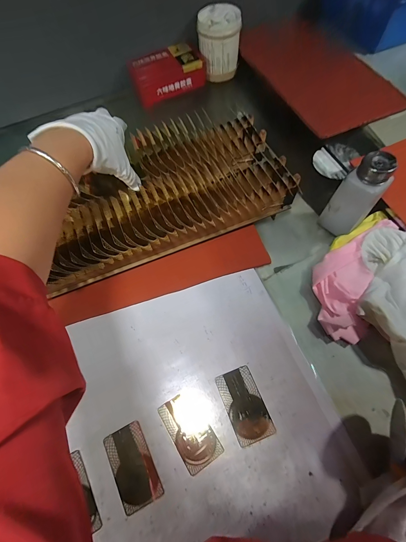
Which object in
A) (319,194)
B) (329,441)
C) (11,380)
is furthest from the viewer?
(319,194)

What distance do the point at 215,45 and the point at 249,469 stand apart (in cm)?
78.7

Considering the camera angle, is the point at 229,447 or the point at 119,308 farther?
the point at 119,308

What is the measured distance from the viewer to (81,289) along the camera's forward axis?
39.5cm

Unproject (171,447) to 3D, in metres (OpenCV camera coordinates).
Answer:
(-0.040, 0.221, 0.308)

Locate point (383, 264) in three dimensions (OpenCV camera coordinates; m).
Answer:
(0.261, -0.008, 0.377)

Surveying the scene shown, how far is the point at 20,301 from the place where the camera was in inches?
6.55

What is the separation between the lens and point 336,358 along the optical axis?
1.165ft

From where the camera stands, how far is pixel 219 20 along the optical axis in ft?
1.825

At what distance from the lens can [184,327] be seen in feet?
1.227

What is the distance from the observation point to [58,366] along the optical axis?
6.46 inches

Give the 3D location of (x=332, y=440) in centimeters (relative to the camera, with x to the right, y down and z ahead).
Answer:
(15.7, 20.7, 30.7)

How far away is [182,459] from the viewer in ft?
0.993

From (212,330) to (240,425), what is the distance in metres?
0.126

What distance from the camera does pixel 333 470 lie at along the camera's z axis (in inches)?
11.54

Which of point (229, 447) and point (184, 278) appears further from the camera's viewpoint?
point (184, 278)

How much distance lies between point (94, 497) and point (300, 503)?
0.239m

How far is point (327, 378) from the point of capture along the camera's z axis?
0.345 meters

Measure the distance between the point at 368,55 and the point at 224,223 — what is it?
1.837 feet

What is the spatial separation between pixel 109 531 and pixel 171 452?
10.3 centimetres

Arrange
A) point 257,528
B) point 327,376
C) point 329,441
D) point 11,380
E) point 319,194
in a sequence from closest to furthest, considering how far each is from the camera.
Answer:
point 11,380
point 257,528
point 329,441
point 327,376
point 319,194

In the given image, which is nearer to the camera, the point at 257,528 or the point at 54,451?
the point at 54,451

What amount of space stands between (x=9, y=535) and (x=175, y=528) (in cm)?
26.5
